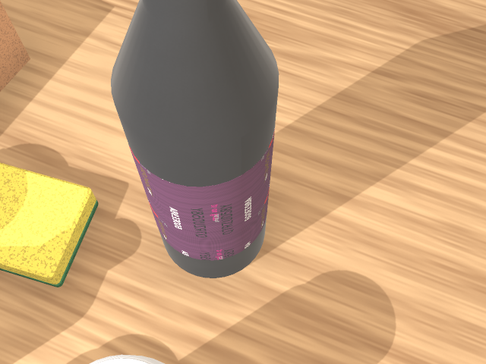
am i right that the surface at column 206, row 250 is further from camera than the surface at column 209, row 81
True or false?
Answer:
True
In this image, which is closer: the surface at column 179, row 221 or the surface at column 354, row 180?
Answer:
The surface at column 179, row 221
Guess how far the surface at column 285, row 108 is from the lens. [centimetres]
Answer:
47.8 cm
How far away does the surface at column 60, row 243 sit from the point where this was shot? [centimetres]
Answer:
39.9 cm
What's the depth of the surface at column 342, row 220 in this frame? [centimetres]
Answer:
43.5 cm
